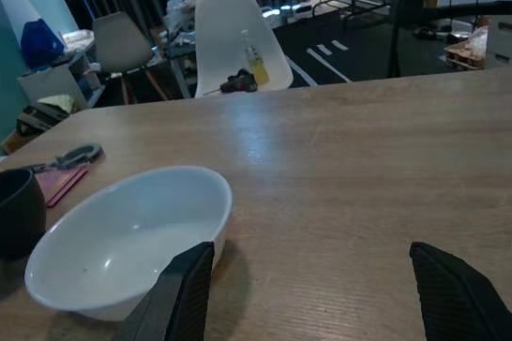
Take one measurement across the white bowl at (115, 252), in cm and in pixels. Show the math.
Real span ~ 14.6 cm
Edges: (35, 300), (229, 186)
Apparent span = sqrt((229 - 35)**2 + (300 - 186)**2) = 225 px
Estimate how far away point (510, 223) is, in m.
0.278
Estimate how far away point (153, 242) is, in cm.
32.4
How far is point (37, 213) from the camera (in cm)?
35.2
